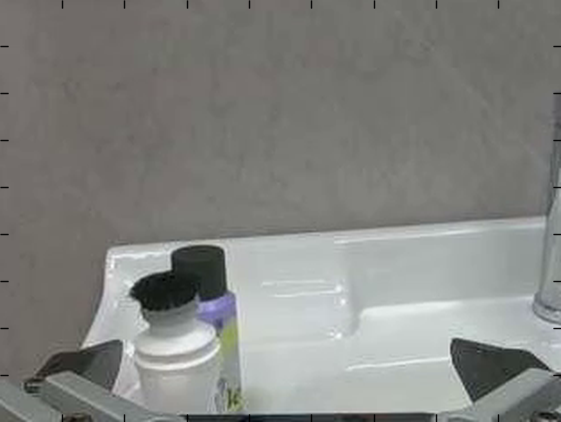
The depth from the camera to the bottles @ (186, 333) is 36cm.
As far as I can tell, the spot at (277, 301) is 58cm from the camera.
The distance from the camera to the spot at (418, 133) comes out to 62cm.
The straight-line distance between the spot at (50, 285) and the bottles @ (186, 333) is 33cm.
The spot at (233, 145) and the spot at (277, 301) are 14cm apart.
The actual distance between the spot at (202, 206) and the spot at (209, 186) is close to 2cm.
